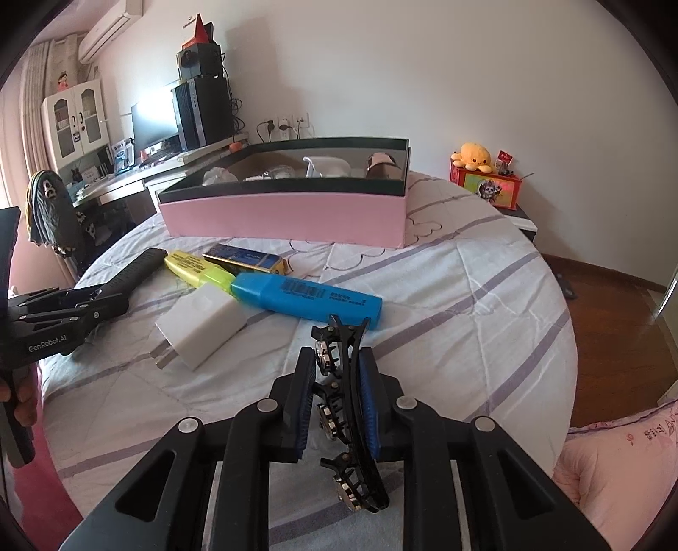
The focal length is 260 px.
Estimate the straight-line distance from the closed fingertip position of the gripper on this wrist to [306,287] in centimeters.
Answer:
5.4

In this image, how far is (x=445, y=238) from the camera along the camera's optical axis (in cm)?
21.7

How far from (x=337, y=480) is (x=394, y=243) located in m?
0.180

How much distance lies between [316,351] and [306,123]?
4.532 ft

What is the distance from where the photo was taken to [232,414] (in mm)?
111

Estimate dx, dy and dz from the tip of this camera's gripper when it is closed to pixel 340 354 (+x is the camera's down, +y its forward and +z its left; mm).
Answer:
(-7, -13, -2)

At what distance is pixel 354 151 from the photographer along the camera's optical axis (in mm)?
378

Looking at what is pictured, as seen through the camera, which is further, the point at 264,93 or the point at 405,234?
the point at 264,93

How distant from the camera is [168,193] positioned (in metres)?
0.243

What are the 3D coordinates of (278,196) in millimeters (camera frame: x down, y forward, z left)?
(-81, 212, 48)

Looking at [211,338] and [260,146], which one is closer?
[211,338]

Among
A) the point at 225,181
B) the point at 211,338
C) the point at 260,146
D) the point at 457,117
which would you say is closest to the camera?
the point at 211,338

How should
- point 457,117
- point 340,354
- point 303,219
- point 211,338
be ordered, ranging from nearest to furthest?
point 340,354, point 211,338, point 303,219, point 457,117

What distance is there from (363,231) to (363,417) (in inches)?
6.26

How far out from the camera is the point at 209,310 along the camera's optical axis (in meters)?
0.143

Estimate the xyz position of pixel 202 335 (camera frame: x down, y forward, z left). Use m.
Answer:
(0.026, 0.135, 0.075)

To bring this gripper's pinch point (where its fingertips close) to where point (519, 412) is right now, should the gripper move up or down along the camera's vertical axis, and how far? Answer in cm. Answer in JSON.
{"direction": "down", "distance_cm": 2.3}

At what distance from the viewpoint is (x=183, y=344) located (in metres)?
0.125

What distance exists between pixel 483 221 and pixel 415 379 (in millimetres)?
207

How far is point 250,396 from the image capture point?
0.392ft

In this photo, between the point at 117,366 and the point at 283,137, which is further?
the point at 283,137

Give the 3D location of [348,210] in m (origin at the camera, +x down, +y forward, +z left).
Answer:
(-0.064, 0.204, -0.012)

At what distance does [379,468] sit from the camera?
0.088 m

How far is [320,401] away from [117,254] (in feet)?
1.103

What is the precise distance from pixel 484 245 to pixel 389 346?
143 millimetres

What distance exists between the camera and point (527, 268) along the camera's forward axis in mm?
175

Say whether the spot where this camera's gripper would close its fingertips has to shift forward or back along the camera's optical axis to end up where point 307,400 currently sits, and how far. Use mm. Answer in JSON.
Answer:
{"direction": "back", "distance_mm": 43}
